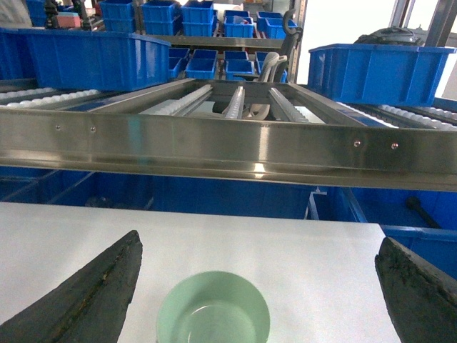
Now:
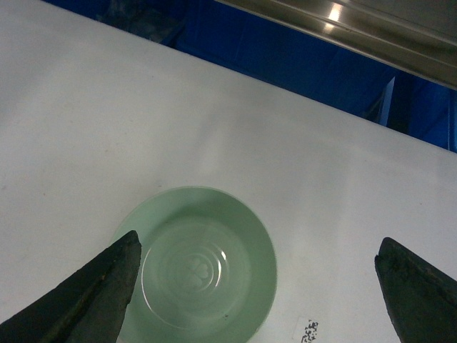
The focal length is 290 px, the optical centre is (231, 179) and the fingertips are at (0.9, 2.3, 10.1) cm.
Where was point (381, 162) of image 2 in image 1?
[312, 238]
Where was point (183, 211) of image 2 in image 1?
[196, 298]
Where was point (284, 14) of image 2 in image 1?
[223, 174]
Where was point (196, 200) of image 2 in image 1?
[202, 285]
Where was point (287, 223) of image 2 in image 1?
[266, 290]
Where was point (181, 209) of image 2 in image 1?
[193, 297]
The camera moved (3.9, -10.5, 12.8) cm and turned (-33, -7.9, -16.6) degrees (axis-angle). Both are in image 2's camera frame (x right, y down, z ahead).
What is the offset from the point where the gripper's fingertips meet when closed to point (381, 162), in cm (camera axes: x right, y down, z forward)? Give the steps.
Same point in image 1: (312, 238)
Lens distortion: small
Without the rotation = (312, 238) rotated by (33, 7.9, 16.6) degrees = (364, 96)
Parallax in y = 96 - 162 = -66 px
Pixels from centre = 96 - 179 = -83 px
Depth = (focal length · move down - pixels from centre · move ahead) / parallax = (290 · (-10.5) - (-83) · 12.8) / (-66) = (-3045 - (-1062.4)) / (-66) = -1982.6 / (-66) = 30.0 cm
Right of the camera = (x - centre x) · depth / focal length = (381 - 231) · 30.0 / 290 = 15.5 cm
Down from the camera = (y - centre y) · depth / focal length = (162 - 179) · 30.0 / 290 = -1.8 cm
Offset = (right, down, depth) - fingertips = (15.5, -1.8, 30.0) - (0.9, 2.3, 10.1) = (14.6, -4.1, 19.9) cm
If I closed now, would that point be between the fingertips? no
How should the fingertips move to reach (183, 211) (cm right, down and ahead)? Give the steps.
Same point in image 1: (196, 298)
Lens distortion: small
Without the rotation = (196, 298) rotated by (33, 7.9, 16.6) degrees = (231, 118)
Parallax in y = 118 - 211 = -93 px
Pixels from centre = 118 - 179 = -61 px
Depth = (focal length · move down - pixels from centre · move ahead) / parallax = (290 · (-10.5) - (-61) · 12.8) / (-93) = (-3045 - (-780.8)) / (-93) = -2264.2 / (-93) = 24.3 cm
Right of the camera = (x - centre x) · depth / focal length = (183 - 231) · 24.3 / 290 = -4.0 cm
Down from the camera = (y - centre y) · depth / focal length = (211 - 179) · 24.3 / 290 = 2.7 cm
Offset = (right, down, depth) - fingertips = (-4.0, 2.7, 24.3) - (0.9, 2.3, 10.1) = (-4.9, 0.4, 14.2) cm
If I closed now, would that point be between the fingertips? no
